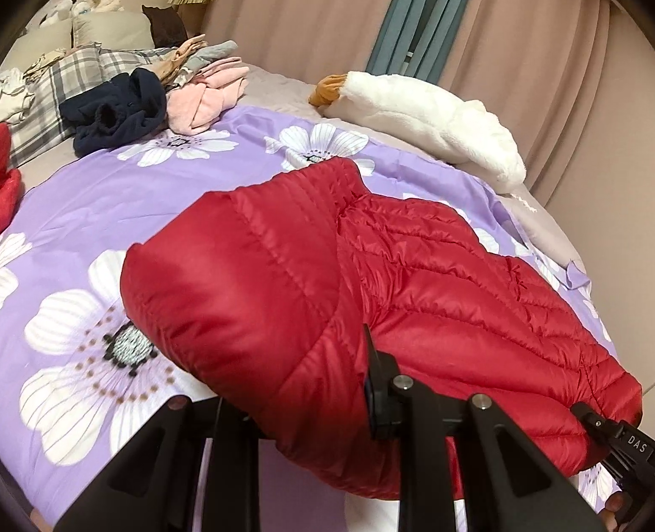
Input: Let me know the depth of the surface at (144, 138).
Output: around 15.3 inches
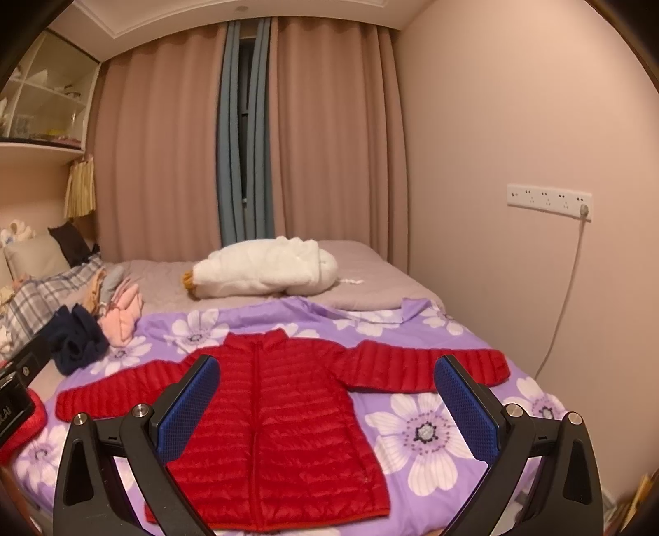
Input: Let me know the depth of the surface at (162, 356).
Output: around 24.9 inches
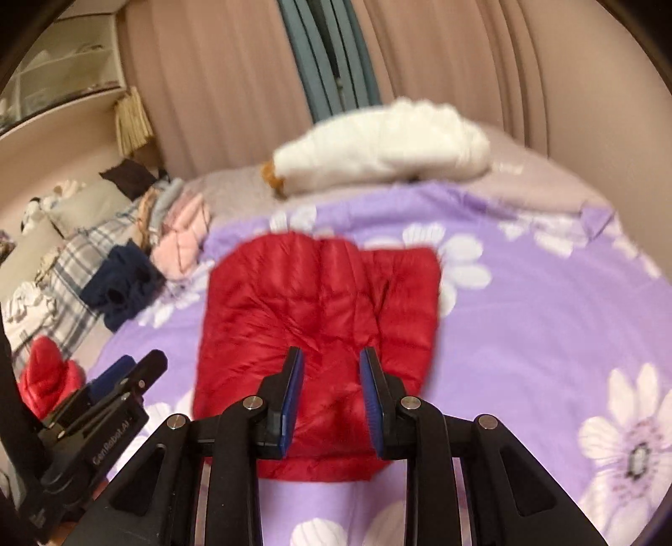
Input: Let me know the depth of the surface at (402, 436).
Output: around 2.7 inches
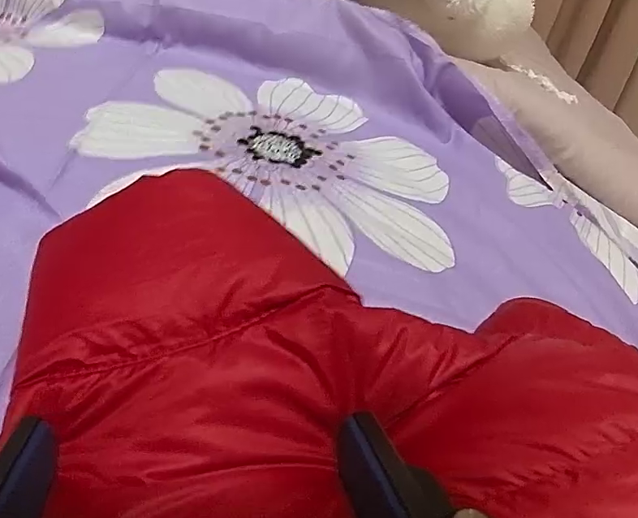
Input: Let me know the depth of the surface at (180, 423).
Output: around 4.2 inches
